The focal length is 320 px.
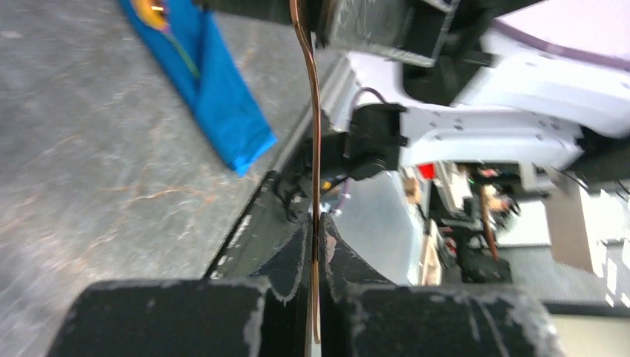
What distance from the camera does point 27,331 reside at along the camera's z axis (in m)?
0.194

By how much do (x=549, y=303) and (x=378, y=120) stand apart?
417.6cm

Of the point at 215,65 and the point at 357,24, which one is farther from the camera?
the point at 215,65

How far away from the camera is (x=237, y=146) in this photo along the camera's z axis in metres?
0.341

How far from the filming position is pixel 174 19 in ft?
1.010

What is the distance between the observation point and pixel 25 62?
212 mm

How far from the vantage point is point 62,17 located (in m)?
0.235

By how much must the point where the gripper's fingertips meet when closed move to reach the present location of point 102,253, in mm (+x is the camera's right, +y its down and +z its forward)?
(-158, 36, 84)

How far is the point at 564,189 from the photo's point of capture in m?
0.828

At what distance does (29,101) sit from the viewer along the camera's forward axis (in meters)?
0.211

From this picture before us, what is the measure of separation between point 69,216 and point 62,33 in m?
0.134

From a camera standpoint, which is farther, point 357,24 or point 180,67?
point 180,67

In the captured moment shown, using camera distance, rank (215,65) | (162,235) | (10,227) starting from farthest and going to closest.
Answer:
(215,65), (162,235), (10,227)

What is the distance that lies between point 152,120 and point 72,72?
0.215 feet

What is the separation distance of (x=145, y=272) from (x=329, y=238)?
0.215 meters

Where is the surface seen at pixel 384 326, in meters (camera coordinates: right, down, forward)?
(0.006, 0.014, 0.031)

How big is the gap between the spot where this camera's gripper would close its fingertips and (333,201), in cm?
38.3

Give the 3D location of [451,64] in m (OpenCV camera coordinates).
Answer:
(0.105, -0.092, 0.256)

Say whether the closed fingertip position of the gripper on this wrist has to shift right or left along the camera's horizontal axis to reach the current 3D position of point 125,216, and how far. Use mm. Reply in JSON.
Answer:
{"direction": "left", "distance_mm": 152}

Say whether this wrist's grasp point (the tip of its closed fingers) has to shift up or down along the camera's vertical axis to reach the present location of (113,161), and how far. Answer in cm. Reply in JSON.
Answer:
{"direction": "up", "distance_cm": 3.3}

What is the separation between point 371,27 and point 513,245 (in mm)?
4495

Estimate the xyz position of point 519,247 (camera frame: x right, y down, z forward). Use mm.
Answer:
(2406, 815, 3845)

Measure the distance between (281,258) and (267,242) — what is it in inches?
11.91

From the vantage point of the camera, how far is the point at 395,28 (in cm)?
13.3

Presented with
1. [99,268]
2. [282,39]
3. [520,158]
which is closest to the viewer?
[99,268]

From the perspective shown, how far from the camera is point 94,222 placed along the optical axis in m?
0.233

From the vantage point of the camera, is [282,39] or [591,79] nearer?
[591,79]
